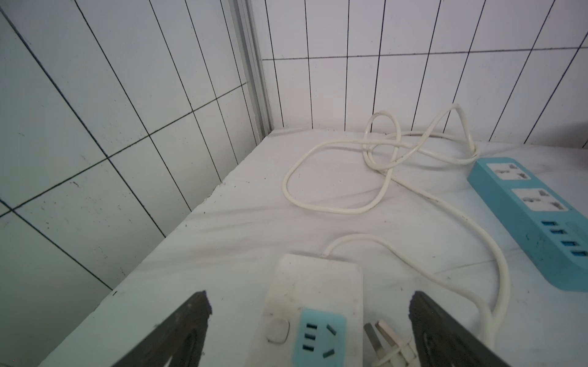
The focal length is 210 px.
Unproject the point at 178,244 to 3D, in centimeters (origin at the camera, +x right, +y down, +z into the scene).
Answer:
(-14.9, 6.7, 24.5)

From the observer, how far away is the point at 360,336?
13.9 centimetres

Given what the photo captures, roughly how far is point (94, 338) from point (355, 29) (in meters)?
0.491

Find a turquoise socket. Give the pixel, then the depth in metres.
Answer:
(532, 221), 0.196 metres

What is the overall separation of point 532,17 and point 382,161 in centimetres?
26.0

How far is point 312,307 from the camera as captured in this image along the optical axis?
0.153 m

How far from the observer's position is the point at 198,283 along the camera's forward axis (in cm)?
20.6

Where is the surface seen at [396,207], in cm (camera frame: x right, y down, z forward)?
(11.6, 2.7, 26.0)

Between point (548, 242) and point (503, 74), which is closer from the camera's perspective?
point (548, 242)

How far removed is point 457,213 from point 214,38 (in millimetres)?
436

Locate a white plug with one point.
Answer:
(398, 356)

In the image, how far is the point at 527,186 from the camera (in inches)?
8.99

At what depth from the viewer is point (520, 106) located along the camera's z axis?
333mm

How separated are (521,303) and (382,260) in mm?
110

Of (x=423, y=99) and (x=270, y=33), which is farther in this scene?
(x=270, y=33)

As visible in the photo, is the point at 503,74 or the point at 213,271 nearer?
the point at 213,271

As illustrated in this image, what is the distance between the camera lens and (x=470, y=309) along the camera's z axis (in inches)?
6.68

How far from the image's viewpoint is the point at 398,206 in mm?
261

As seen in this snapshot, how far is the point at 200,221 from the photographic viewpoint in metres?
0.271
